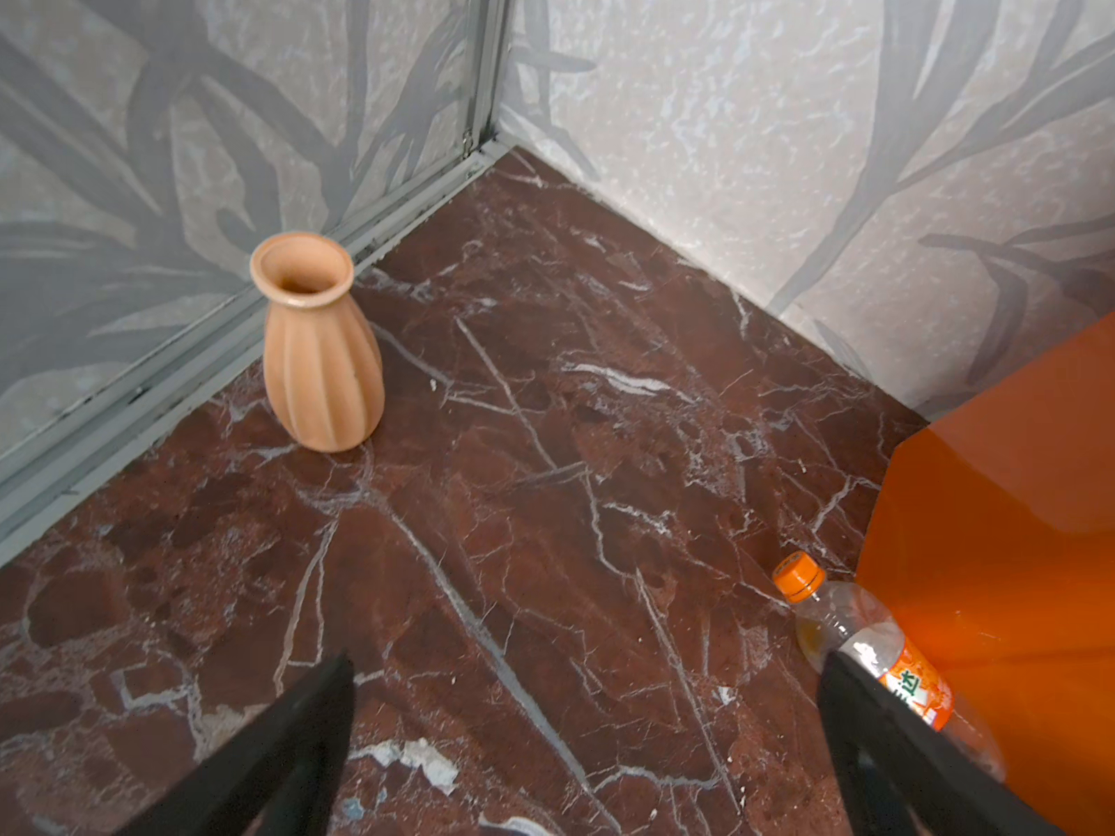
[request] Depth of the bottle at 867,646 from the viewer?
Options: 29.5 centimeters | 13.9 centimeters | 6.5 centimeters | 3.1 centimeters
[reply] 29.5 centimeters
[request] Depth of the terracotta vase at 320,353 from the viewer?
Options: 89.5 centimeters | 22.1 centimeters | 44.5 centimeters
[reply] 22.1 centimeters
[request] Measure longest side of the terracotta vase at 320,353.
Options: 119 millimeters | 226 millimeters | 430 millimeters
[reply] 119 millimeters
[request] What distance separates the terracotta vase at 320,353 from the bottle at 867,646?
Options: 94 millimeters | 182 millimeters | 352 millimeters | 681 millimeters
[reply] 352 millimeters
